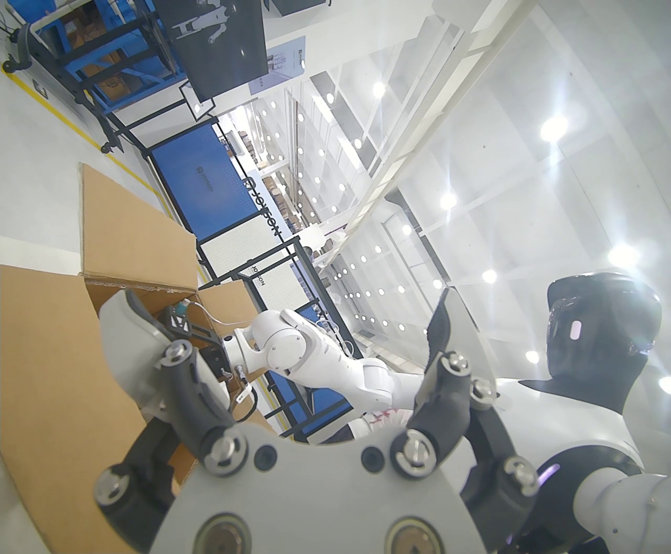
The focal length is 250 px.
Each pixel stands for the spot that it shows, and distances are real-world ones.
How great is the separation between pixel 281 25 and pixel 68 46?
216.0cm

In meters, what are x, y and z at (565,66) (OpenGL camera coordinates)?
(3.537, 3.104, -3.172)

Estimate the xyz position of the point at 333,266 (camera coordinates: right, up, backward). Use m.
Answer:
(0.337, 0.394, -6.853)

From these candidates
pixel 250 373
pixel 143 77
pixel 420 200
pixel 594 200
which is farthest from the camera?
pixel 420 200

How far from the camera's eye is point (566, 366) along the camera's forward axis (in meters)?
0.47

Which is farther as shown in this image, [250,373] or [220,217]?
[220,217]

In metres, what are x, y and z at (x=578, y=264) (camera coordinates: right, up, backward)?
(4.052, 0.261, -3.689)

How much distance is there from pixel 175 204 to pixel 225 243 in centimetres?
83.6

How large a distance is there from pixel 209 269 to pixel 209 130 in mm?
1856

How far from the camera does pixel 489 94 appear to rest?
389.6 centimetres

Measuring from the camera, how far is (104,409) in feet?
0.60

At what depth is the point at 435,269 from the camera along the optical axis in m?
5.76

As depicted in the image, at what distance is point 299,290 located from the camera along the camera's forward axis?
3.37m

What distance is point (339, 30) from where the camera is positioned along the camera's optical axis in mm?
3075

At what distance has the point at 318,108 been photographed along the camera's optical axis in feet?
16.66

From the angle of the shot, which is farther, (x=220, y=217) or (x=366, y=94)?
(x=366, y=94)

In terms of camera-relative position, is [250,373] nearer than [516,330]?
Yes

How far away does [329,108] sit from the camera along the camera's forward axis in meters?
5.12

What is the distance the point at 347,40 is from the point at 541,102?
10.070 ft

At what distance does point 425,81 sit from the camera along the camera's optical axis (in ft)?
12.98

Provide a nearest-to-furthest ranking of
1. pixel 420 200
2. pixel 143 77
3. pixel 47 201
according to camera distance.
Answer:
pixel 47 201, pixel 143 77, pixel 420 200

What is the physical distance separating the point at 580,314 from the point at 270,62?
397.2cm

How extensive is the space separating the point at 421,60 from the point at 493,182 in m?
2.34
